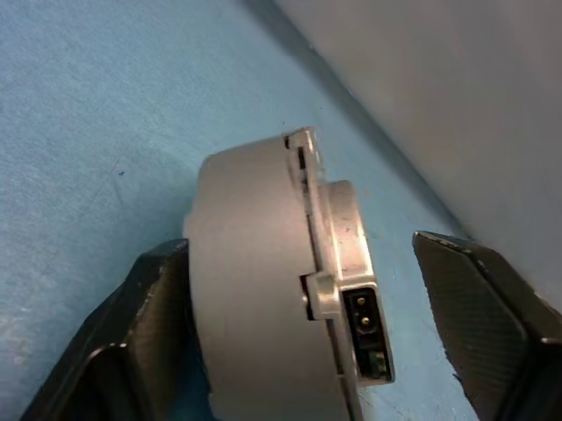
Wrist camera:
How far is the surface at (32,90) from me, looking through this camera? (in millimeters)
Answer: 113 mm
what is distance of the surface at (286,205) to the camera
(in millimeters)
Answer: 81 mm
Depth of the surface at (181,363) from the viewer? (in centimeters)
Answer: 8.2 cm
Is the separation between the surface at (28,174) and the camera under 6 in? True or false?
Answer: True
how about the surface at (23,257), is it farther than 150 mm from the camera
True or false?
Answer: False
